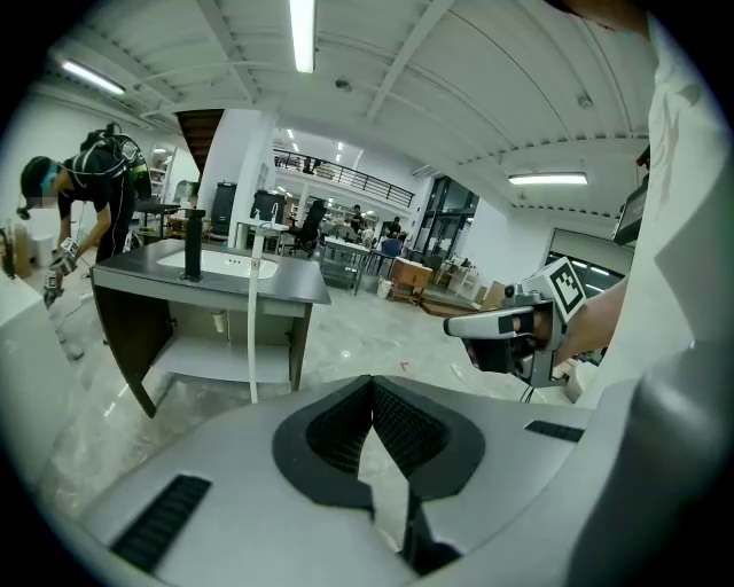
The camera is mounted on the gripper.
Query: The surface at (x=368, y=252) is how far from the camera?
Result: 266 centimeters, roughly.
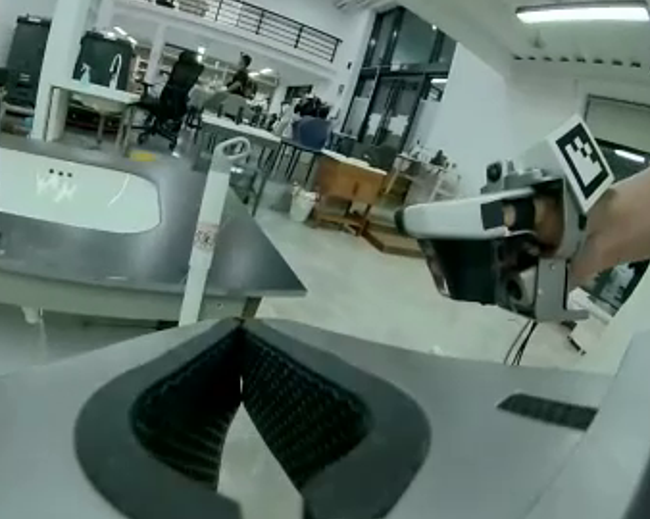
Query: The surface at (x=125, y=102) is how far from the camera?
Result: 159 centimeters, roughly.
